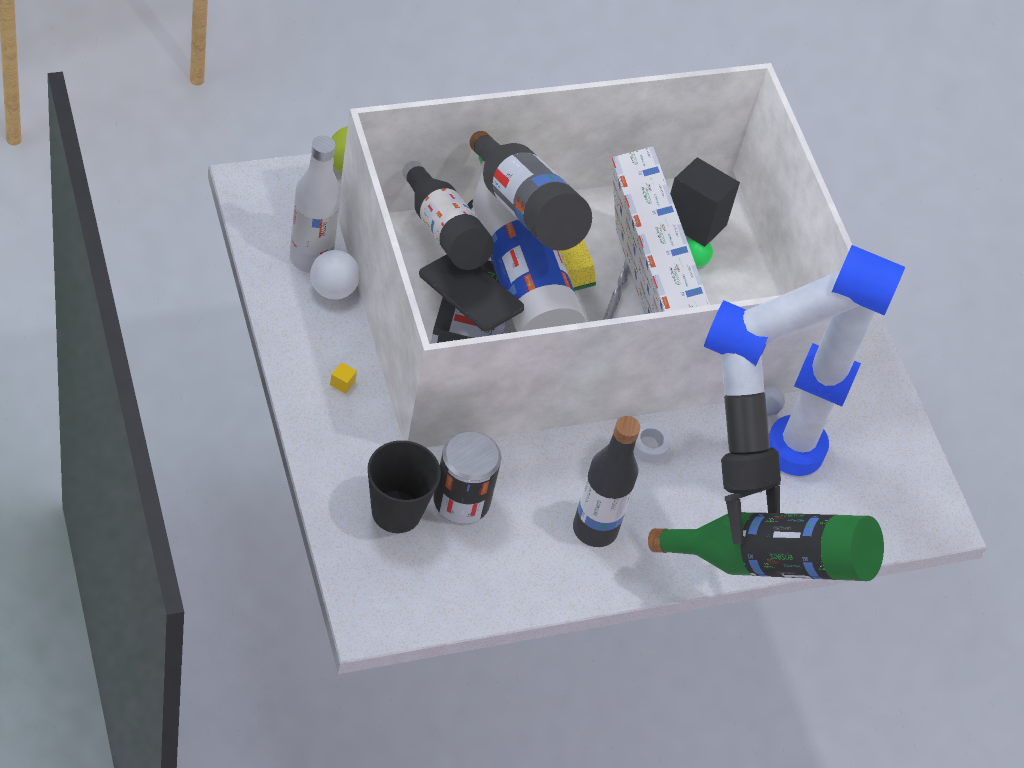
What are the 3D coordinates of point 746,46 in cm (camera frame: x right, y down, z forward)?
(48.3, -69.5, 468.5)

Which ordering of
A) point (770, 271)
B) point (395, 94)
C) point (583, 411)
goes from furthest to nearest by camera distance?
point (395, 94)
point (770, 271)
point (583, 411)

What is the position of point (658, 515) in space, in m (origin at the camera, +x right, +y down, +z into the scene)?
(0.190, 0.171, 2.954)

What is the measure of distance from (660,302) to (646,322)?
83 millimetres

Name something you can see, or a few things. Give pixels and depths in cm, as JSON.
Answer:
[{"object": "bottle", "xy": [315, 207], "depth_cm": 299.5}, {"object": "can", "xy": [467, 477], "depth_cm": 281.7}]

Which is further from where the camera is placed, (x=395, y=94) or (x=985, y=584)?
(x=395, y=94)

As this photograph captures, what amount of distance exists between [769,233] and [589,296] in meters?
0.284

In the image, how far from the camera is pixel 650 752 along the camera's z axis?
3.705 metres

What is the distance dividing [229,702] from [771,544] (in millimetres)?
1279

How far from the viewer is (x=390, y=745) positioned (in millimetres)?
3647

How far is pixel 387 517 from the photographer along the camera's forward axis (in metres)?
2.847

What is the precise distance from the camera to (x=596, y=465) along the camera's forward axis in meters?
2.803

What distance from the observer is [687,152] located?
3.256m

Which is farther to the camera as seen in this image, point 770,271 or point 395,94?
point 395,94

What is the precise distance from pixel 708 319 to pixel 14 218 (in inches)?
68.03

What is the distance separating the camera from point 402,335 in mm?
2884

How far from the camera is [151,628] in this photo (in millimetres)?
2709

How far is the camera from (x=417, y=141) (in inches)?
120.99
